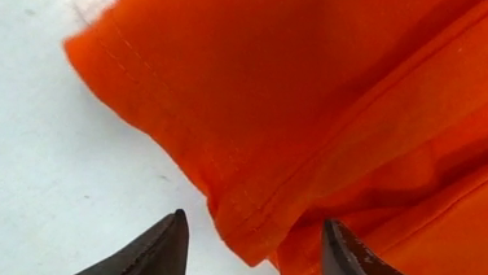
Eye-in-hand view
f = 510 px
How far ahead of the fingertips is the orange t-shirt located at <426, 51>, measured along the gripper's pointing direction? 1.8 inches
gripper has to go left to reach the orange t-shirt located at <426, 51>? no
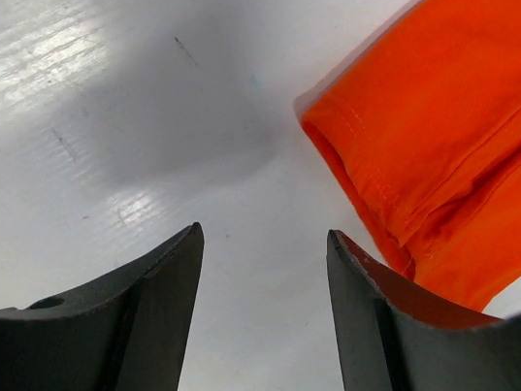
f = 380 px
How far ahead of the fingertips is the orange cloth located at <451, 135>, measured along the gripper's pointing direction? 3.2 inches
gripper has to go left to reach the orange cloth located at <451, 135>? no
